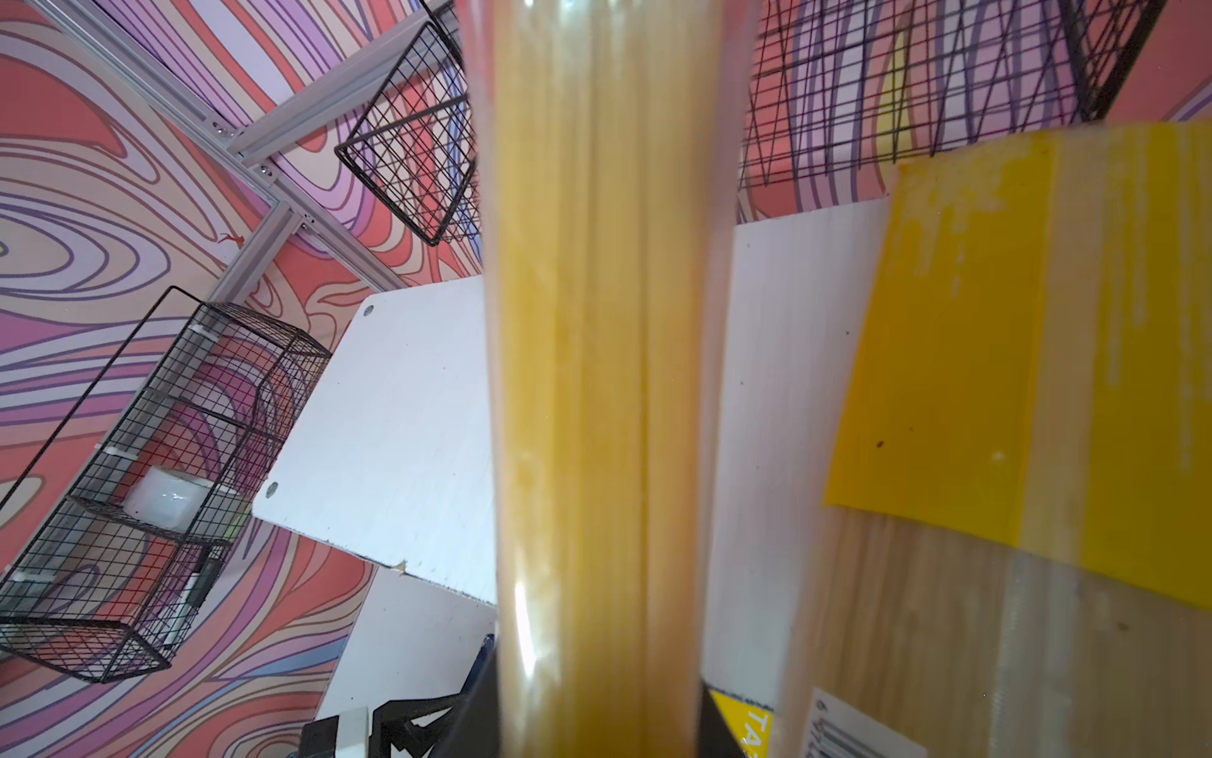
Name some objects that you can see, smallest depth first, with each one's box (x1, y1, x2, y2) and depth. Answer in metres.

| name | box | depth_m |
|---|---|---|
| white container | [122, 466, 213, 531] | 0.444 |
| black wire basket | [0, 303, 330, 683] | 0.496 |

